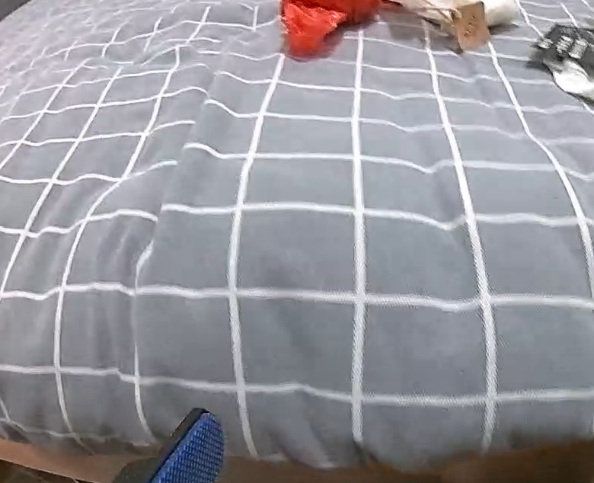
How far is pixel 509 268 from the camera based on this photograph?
0.541 feet

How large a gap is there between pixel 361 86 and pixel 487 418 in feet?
0.65

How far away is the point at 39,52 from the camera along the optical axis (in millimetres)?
439

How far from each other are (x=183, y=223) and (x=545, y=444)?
176 millimetres

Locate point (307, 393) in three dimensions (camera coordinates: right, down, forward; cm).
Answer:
(0.3, 5.6, 16.8)

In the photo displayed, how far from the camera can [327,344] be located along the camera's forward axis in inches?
6.61

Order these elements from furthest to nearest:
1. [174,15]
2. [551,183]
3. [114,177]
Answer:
1. [174,15]
2. [114,177]
3. [551,183]

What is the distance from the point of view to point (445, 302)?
0.536 ft

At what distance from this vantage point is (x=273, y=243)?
183mm

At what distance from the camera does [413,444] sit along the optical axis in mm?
160

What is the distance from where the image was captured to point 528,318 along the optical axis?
0.510 ft

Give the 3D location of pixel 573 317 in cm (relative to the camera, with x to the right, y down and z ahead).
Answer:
(10.4, 2.8, 15.3)

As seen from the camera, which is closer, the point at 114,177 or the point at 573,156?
the point at 573,156

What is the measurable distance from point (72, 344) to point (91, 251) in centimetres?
4.3

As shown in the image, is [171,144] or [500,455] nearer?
[500,455]

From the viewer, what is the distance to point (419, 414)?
15.7cm

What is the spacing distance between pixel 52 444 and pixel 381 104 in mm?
256
